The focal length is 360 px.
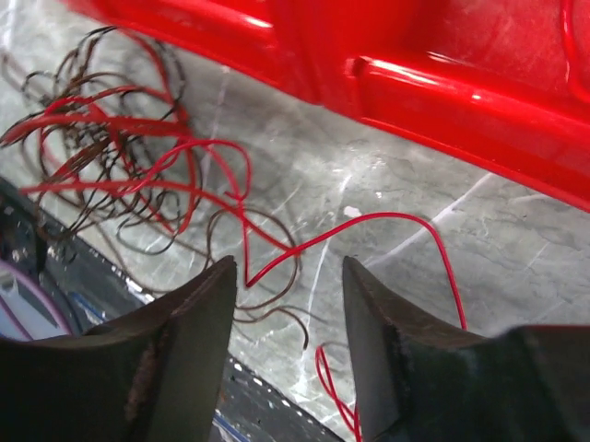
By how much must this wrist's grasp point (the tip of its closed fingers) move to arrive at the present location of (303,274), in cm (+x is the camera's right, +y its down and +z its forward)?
(0.6, 1.1, 4.1)

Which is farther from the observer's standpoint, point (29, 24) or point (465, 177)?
point (29, 24)

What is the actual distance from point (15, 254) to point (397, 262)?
14.13 inches

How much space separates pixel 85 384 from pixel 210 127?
0.517ft

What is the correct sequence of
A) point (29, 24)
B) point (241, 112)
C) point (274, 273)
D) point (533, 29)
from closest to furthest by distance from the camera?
1. point (533, 29)
2. point (241, 112)
3. point (274, 273)
4. point (29, 24)

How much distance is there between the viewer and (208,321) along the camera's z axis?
0.335 feet

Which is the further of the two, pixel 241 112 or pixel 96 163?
pixel 96 163

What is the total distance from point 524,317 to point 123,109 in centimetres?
23.6

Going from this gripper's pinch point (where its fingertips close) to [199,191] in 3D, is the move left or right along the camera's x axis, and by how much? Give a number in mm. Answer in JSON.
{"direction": "left", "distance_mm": 50}

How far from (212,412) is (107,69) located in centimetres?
20.4

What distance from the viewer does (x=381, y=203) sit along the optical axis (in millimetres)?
157

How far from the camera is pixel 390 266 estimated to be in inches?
6.45

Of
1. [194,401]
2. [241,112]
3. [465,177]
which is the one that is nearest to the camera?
[194,401]

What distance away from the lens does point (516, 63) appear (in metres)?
0.118

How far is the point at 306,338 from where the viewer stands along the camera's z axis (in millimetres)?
202

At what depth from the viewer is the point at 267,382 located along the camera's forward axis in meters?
0.230

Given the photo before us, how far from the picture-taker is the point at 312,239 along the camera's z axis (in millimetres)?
180

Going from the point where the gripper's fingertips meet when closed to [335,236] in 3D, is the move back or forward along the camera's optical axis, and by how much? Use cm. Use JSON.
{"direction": "forward", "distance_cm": 2.4}

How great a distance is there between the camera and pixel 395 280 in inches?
6.49

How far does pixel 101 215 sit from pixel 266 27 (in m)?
0.215

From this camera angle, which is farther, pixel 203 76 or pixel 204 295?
pixel 203 76

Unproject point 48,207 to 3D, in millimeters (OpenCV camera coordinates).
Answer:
(-213, -10, 301)

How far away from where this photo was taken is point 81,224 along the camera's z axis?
0.927 feet

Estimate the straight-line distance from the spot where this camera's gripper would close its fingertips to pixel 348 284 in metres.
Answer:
0.033

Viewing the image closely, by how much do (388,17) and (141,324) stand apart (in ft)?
0.339

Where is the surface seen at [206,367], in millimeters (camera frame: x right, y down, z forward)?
(-27, 42, 101)

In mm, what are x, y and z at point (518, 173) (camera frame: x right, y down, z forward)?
(60, -13, 100)
